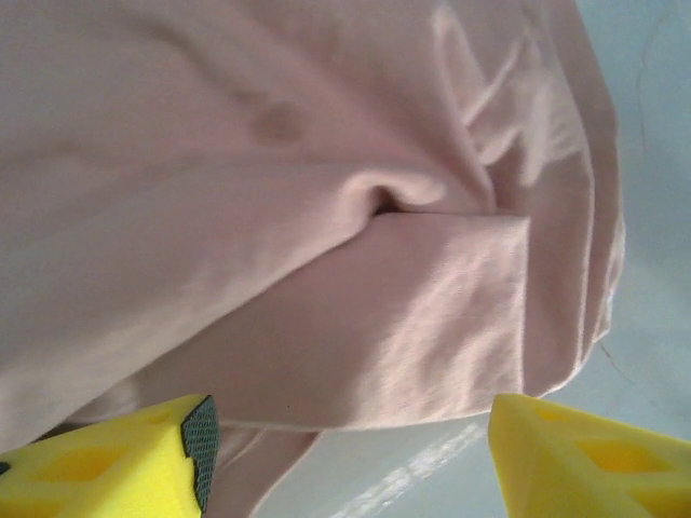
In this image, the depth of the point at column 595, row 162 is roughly 230 mm.
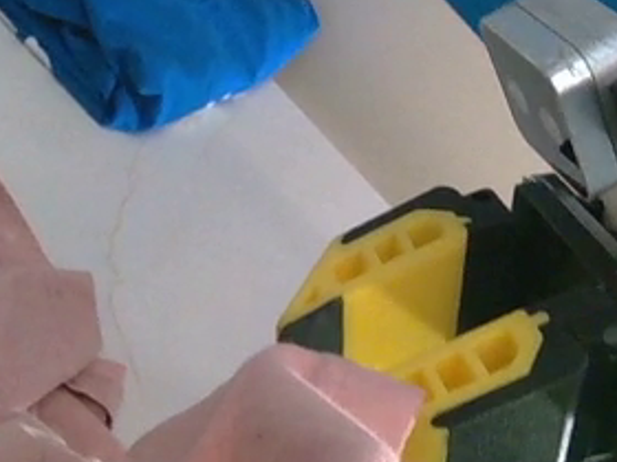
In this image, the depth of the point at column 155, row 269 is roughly 514 mm.
